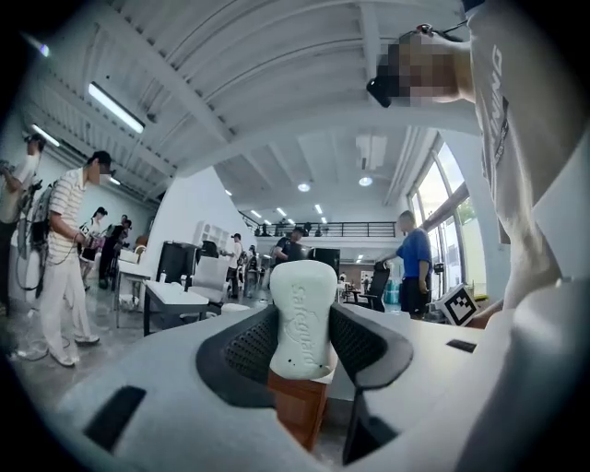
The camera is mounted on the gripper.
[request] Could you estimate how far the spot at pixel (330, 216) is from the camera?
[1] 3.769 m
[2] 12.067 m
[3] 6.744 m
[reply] 3
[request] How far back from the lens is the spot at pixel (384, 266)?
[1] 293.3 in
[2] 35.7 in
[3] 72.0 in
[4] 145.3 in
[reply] 3
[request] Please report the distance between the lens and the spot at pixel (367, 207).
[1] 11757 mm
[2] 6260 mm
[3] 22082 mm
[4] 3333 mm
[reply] 2
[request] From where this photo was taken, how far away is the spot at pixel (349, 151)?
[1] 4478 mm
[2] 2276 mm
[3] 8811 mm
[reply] 1
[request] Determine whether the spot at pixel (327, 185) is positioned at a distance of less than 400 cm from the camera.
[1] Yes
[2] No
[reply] 2
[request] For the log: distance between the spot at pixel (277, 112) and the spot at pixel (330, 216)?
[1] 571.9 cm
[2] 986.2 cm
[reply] 1
